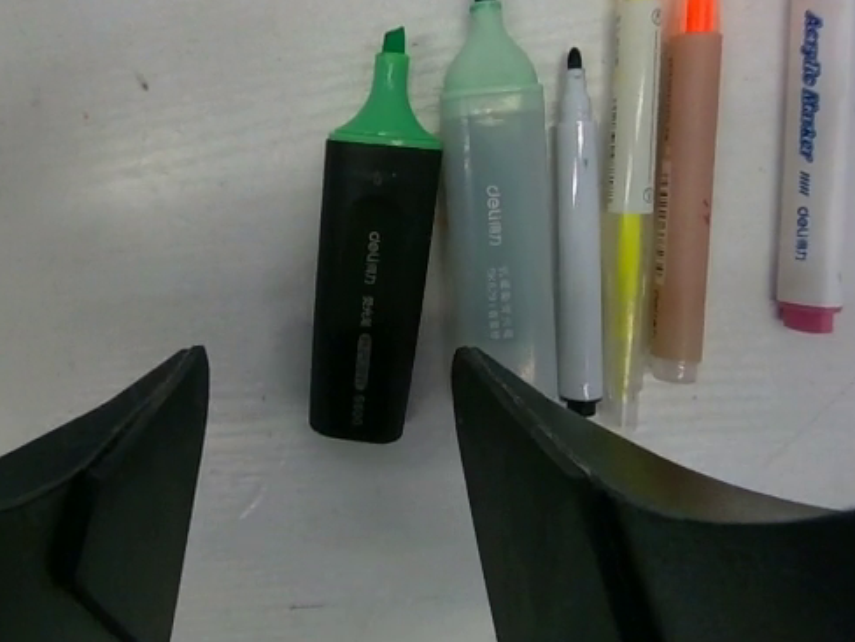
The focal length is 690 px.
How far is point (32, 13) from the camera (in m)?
0.179
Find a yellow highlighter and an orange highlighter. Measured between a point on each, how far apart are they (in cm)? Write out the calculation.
Yellow highlighter: at (629, 199), depth ≈ 16.0 cm
Orange highlighter: at (692, 53), depth ≈ 15.5 cm
Difference across the image ≈ 3.5 cm
Depth difference = 16.0 - 15.5 = 0.5 cm
Total distance = sqrt(difference across the image^2 + depth difference^2) = sqrt(3.5^2 + 0.5^2) = 3.5 cm
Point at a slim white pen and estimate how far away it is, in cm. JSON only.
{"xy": [579, 172], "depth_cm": 15.8}
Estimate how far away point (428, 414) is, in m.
0.178
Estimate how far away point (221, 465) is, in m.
0.186
